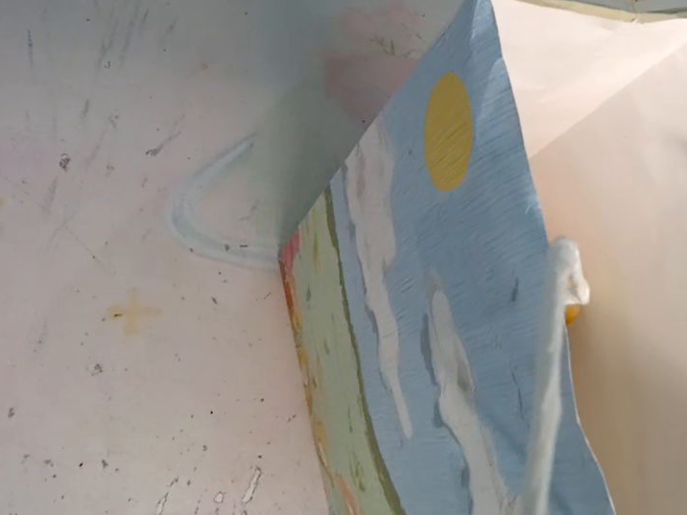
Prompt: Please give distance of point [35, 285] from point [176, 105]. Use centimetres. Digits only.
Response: 11

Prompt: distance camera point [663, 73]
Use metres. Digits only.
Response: 0.19

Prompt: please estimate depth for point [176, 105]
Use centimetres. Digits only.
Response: 42

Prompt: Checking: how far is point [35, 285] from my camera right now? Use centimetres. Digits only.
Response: 38

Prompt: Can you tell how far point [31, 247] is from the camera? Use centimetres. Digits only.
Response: 38

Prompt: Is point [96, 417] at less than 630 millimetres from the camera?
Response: yes

